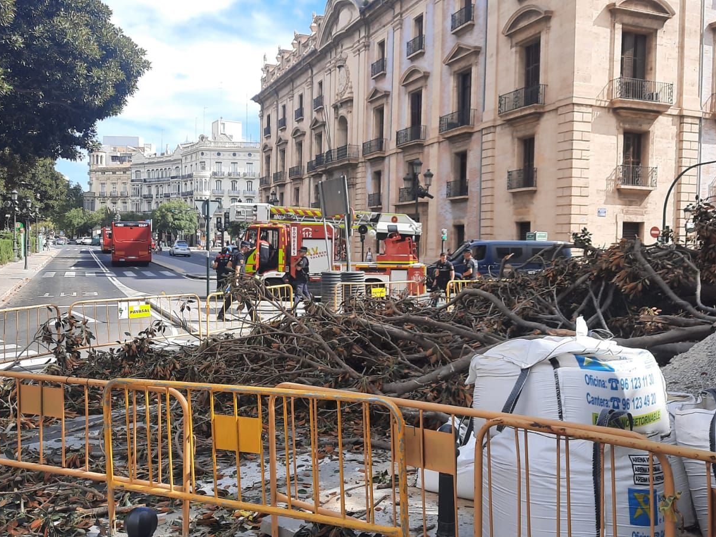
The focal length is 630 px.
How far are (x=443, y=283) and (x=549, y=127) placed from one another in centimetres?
1035

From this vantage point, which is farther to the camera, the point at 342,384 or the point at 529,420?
the point at 342,384

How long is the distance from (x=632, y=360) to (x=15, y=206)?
36975 millimetres

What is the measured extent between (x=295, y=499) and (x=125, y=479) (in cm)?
113

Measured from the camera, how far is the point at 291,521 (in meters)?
3.69

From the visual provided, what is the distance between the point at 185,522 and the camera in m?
3.55

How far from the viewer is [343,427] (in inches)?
211

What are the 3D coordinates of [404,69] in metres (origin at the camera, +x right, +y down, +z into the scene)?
(2.49, -10.55, 33.16)

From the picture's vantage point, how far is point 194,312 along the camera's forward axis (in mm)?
14126

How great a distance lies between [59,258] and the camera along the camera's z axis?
168 ft

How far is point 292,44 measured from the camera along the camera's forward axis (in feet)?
166

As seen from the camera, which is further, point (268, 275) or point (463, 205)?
point (463, 205)

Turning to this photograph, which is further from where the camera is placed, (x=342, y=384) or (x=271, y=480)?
(x=342, y=384)

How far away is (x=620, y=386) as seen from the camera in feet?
10.4

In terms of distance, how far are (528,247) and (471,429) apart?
1447 centimetres

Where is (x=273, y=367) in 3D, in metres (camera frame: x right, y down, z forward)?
(-0.82, 0.97, 6.11)

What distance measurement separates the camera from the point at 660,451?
7.83 ft

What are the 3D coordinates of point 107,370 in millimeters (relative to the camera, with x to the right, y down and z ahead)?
(-2847, 1155, 7146)

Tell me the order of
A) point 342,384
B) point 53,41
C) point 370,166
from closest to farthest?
point 342,384, point 53,41, point 370,166

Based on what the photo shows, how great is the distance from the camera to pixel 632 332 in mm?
6795

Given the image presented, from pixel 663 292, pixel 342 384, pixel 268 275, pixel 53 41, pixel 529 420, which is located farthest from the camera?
pixel 268 275

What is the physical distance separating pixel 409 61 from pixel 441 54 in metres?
2.98

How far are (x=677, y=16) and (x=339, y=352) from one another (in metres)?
23.9
